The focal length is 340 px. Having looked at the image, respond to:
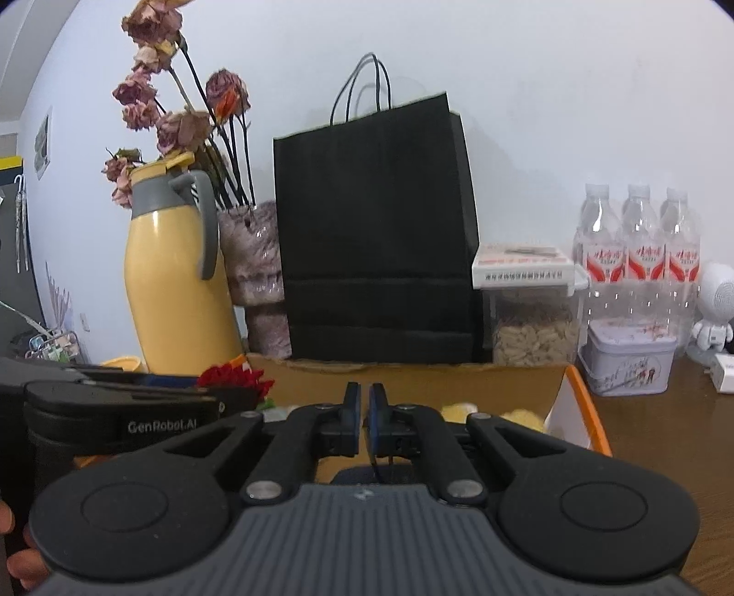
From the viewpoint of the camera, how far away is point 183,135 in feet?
1.194

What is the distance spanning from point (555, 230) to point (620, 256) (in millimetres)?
100

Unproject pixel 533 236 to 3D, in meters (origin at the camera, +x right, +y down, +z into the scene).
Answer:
(0.226, -0.095, 0.416)

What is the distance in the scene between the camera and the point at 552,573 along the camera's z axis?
0.104 ft

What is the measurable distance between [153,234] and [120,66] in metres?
0.920

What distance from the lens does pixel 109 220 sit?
84.5cm

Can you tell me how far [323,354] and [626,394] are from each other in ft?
1.277

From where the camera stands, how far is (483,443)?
0.245 feet

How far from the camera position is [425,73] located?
0.402 metres

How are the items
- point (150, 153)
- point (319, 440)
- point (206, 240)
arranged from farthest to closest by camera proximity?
point (150, 153), point (206, 240), point (319, 440)

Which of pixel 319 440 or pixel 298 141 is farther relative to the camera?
pixel 298 141

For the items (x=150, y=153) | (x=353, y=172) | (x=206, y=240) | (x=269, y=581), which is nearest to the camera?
(x=269, y=581)

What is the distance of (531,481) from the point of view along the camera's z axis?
53 millimetres

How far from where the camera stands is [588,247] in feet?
1.139

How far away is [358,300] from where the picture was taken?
1.392ft

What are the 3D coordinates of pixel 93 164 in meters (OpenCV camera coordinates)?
(-0.947, -0.495, 0.829)

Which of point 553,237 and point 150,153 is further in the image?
point 150,153

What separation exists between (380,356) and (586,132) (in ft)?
1.347

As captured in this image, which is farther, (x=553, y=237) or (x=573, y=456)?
(x=553, y=237)

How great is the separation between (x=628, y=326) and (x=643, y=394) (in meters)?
0.082

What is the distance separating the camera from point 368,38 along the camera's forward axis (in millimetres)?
412

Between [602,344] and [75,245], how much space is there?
1.657m

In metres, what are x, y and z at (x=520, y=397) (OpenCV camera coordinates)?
(0.134, 0.079, 0.267)
